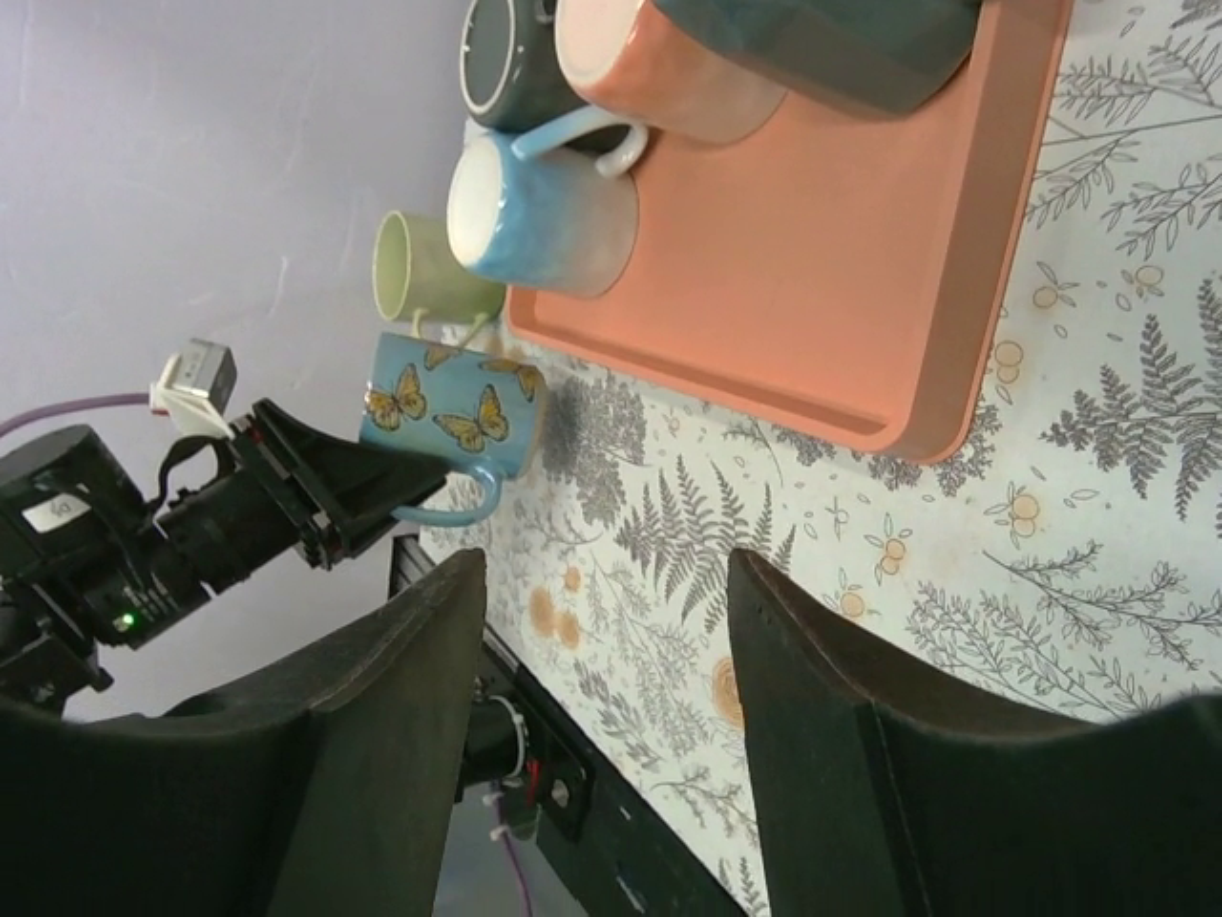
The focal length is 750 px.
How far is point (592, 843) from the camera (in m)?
0.541
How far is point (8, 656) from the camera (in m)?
0.369
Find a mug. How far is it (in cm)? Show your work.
Pixel: (468, 409)
Opposite edges: (362, 419), (532, 457)
Span in the image = √((532 − 362)² + (457 − 419)²) = 174 px
Physical span ≈ 11.2 cm
Distance from the camera = focal length × physical span ÷ span in the image = 750 × 11.2 ÷ 174 = 48.3 cm
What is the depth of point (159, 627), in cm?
41.3
